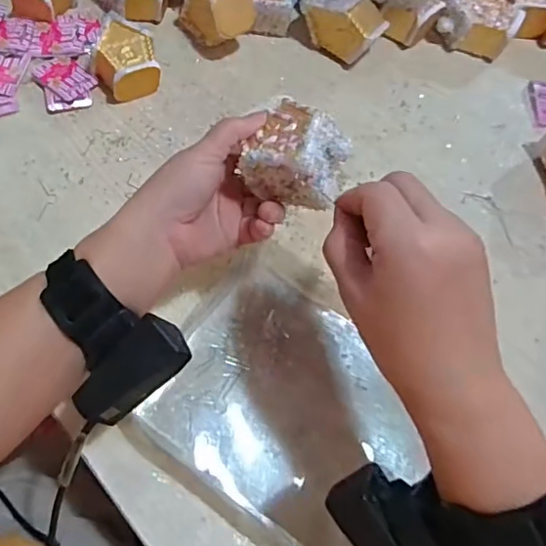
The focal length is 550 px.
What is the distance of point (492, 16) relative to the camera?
1.964ft

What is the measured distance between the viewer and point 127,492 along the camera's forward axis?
41.8 cm

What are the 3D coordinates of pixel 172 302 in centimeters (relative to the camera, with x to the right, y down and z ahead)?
(-8.6, 2.0, 45.9)

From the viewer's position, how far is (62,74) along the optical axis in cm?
50.6

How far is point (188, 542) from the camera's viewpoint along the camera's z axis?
1.376ft

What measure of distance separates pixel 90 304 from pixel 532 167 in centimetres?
45.2

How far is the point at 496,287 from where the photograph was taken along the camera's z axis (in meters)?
0.535

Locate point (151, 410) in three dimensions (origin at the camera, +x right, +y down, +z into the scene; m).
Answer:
(-0.096, 0.098, 0.435)

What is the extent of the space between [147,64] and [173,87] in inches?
1.72

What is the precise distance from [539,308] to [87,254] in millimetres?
385

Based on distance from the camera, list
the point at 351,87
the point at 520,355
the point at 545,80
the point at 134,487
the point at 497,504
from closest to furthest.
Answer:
the point at 497,504 < the point at 134,487 < the point at 520,355 < the point at 351,87 < the point at 545,80

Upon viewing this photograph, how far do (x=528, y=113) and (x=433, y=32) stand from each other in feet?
0.428

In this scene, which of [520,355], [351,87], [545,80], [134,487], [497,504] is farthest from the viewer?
[545,80]

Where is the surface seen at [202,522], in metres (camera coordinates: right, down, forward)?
(-0.056, 0.163, 0.425)

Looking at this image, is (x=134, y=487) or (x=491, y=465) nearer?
(x=491, y=465)

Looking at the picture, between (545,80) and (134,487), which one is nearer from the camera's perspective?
(134,487)

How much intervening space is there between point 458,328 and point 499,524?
0.082 metres

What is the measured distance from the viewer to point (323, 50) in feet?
1.937

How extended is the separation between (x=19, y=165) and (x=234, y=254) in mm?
220

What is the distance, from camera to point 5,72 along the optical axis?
0.496m

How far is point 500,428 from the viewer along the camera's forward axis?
30.5cm

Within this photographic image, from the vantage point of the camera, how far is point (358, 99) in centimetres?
57.9
